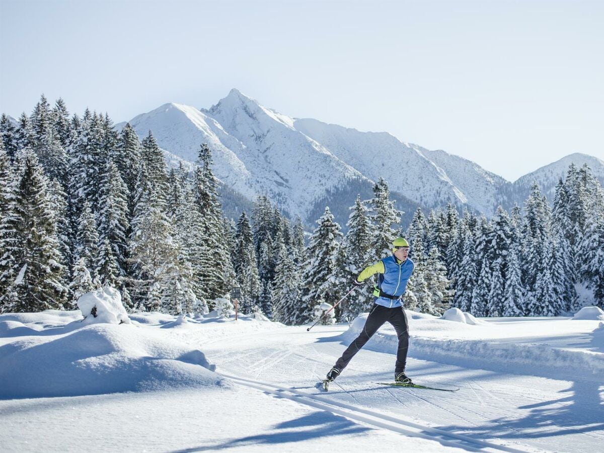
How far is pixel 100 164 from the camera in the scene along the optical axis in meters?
48.9

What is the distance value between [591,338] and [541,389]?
5.43 meters

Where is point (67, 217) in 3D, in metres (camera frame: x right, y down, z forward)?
(-22.66, -0.85, 45.88)

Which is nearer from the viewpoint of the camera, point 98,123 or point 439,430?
point 439,430

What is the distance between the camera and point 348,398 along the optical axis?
652 centimetres

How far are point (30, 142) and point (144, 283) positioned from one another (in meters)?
41.0

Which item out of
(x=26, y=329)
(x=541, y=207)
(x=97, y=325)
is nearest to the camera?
(x=97, y=325)

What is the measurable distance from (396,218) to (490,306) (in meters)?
18.8

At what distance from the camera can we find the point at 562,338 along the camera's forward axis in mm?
11766

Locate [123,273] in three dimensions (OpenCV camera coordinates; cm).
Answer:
(-1458, 384, 3875)

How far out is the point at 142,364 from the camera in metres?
6.79

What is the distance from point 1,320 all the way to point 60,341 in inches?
337

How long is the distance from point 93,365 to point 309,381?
328 cm

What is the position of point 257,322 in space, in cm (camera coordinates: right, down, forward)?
(-211, 460, 2273)

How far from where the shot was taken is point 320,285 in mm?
36375

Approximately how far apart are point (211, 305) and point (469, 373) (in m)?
35.8

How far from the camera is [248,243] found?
6912 centimetres

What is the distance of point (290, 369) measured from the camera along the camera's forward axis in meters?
8.88

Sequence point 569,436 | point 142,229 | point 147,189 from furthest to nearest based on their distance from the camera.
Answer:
point 147,189 → point 142,229 → point 569,436

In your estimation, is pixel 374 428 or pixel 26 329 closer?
pixel 374 428

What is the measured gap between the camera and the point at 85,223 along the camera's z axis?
120 feet

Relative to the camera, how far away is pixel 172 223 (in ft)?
145

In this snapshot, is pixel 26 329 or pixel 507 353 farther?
pixel 26 329
